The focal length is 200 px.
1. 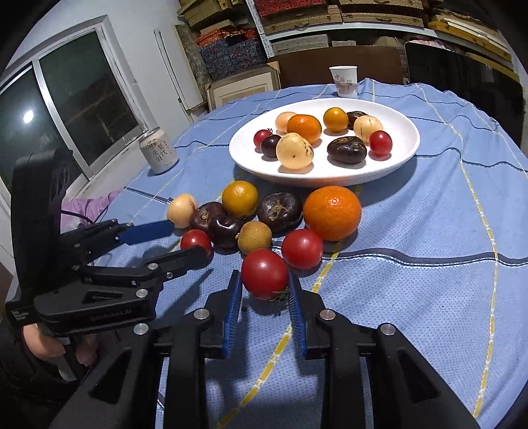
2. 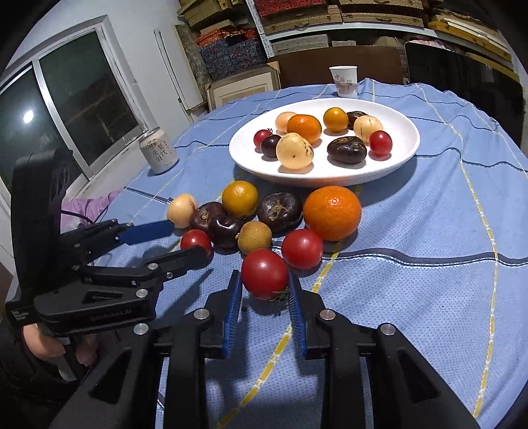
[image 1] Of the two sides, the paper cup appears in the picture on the right.
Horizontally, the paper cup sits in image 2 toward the right.
